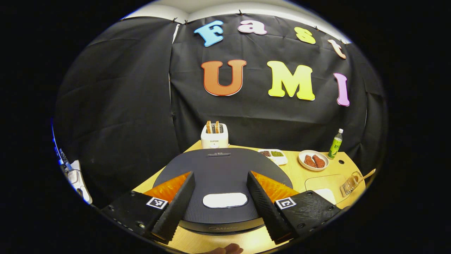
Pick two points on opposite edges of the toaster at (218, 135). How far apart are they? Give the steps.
Physical size ≈ 12.8 cm
Opposite edges: (201, 137), (228, 134)
Apparent size = √((228 - 201)² + (137 - 134)²) = 27 px
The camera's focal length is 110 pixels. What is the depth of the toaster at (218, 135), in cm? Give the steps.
Depth = focal length · physical size / apparent size = 110 · 12.8 / 27 = 52.1 cm
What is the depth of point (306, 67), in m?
0.537
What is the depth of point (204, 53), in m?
0.655
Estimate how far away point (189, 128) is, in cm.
82.5
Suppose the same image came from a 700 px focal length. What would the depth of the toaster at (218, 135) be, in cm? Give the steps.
Depth = focal length · physical size / apparent size = 700 · 12.8 / 27 = 331.9 cm
